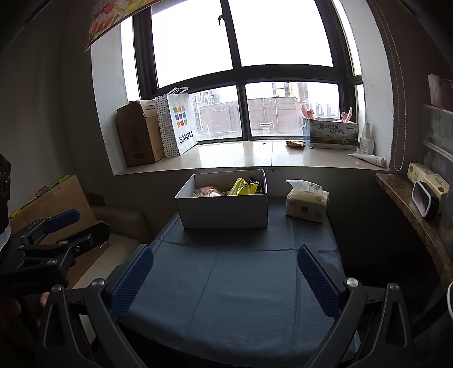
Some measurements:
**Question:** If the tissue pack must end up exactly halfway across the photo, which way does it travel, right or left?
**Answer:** Left.

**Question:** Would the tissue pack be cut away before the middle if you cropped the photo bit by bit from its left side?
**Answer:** No.

